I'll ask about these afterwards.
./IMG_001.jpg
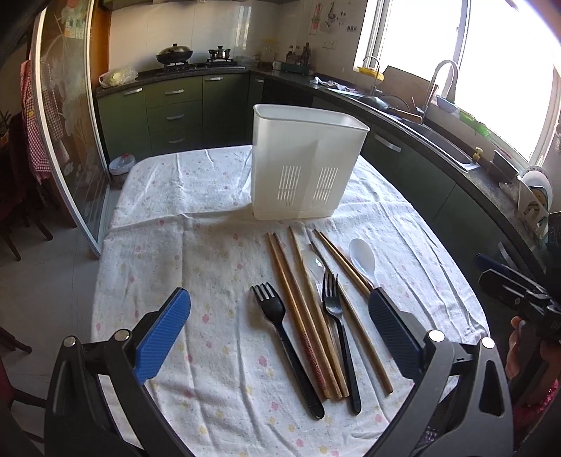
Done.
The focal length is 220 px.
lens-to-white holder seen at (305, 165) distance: 0.262 meters
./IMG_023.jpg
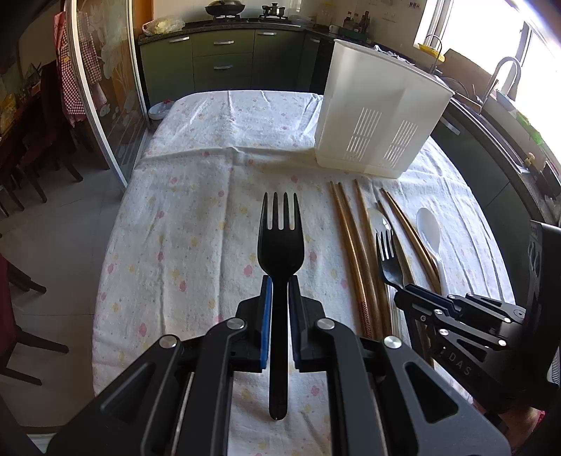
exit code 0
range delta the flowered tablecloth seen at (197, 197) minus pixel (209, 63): -1.003 meters
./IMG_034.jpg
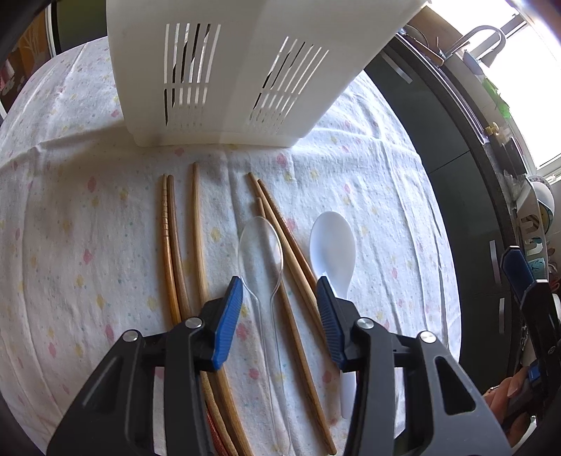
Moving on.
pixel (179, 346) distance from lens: 0.063 meters
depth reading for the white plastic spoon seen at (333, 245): 0.154 meters
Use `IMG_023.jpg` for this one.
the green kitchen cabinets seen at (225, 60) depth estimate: 1.242 meters
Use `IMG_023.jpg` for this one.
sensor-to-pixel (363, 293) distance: 0.178 meters
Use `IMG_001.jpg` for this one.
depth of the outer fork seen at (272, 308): 0.222 meters
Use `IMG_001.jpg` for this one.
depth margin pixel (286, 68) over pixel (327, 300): 1.283 meters
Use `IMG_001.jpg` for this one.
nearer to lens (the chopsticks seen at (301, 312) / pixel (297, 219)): the chopsticks seen at (301, 312)
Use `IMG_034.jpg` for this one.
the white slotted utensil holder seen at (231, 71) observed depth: 0.084 meters
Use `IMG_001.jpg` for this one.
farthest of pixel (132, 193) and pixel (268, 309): pixel (132, 193)
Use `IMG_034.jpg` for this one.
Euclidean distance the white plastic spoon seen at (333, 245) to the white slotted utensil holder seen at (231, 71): 0.131 meters
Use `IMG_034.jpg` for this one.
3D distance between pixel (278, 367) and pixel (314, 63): 0.180 meters
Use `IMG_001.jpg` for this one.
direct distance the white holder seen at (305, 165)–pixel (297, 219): 0.095 meters
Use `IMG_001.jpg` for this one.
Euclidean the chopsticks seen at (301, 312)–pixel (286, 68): 1.998 meters
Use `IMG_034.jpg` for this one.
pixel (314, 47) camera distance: 0.075 meters
